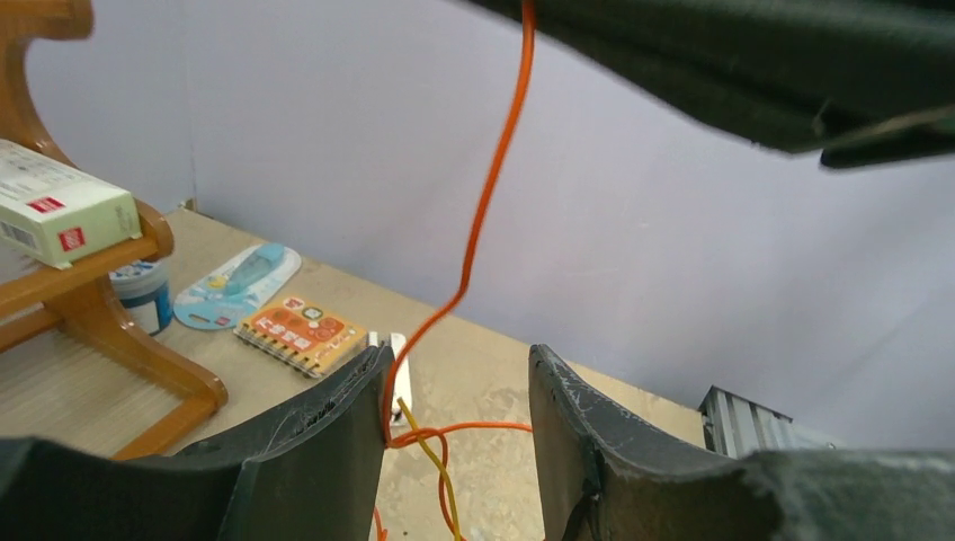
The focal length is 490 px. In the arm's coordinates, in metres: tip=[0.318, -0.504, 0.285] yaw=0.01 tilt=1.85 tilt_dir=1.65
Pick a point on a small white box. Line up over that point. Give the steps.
Small white box: at (68, 213)
Where the gripper would land: below the image
Gap right in the image ~ -0.223 m
Gap up in the image ~ 0.139 m
Image right, in the arm's axes = (cos(yaw), sin(yaw)) = (cos(0.01), sin(0.01)) = (1.000, 0.010)
Image up, in the arm's axes = (-sin(yaw), cos(yaw)) = (-0.010, 1.000)
Move = gap right * image right + gap up * image up = -0.223 * (1.000, 0.010) + 0.139 * (-0.010, 1.000) = (-0.224, 0.137) m
New position = tip + move = (0.318, -0.504) + (-0.224, 0.137) = (0.094, -0.367) m
Distance to move = sqrt((-0.224)**2 + 0.137**2) = 0.263 m
Already lined up (within 0.02 m)? 0.263 >= 0.02, so no
